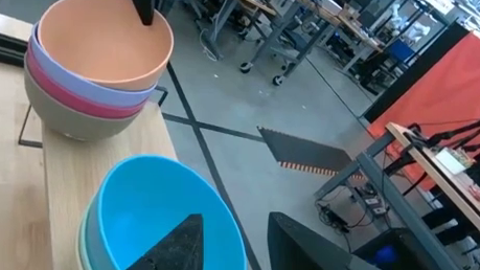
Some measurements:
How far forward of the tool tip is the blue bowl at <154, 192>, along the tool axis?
20.6 cm.
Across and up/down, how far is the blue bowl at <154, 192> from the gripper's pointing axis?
Left by 5.5 cm, down by 8.1 cm.
